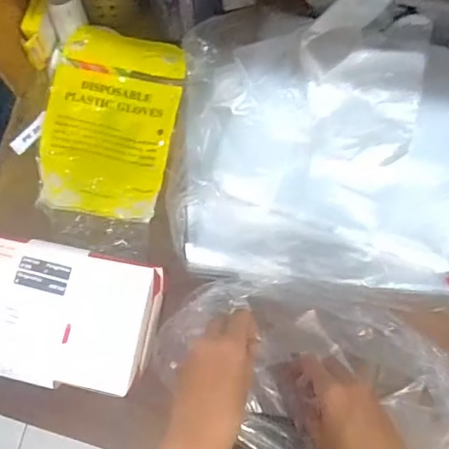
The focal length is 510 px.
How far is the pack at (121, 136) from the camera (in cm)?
57.8
